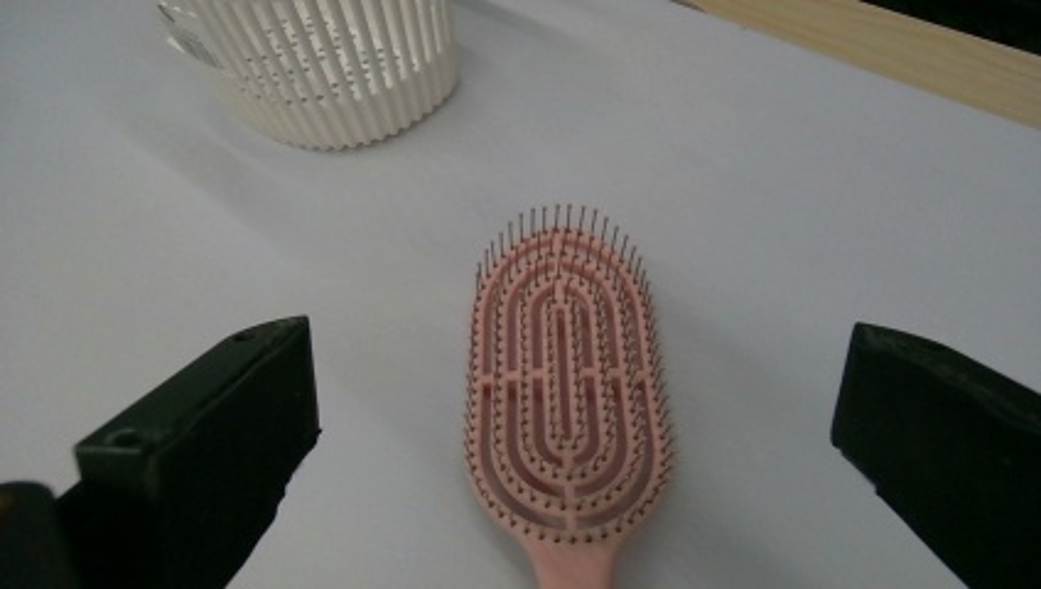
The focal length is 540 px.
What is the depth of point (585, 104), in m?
0.279
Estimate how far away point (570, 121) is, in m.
0.274
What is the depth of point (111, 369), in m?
0.219
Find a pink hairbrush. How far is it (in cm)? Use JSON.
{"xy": [568, 447], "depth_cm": 18.1}
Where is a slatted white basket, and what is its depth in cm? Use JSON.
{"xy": [330, 69], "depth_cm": 22.8}
